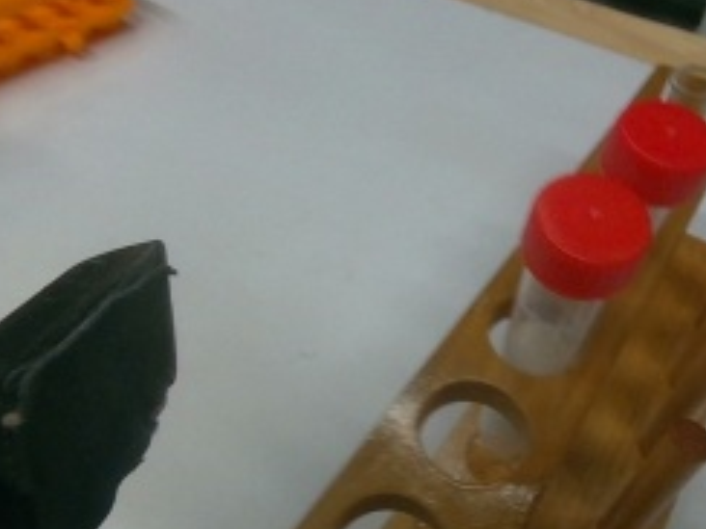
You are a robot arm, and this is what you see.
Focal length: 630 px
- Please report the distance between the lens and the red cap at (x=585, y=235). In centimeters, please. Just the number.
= 10.4
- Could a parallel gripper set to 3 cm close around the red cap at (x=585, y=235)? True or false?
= true
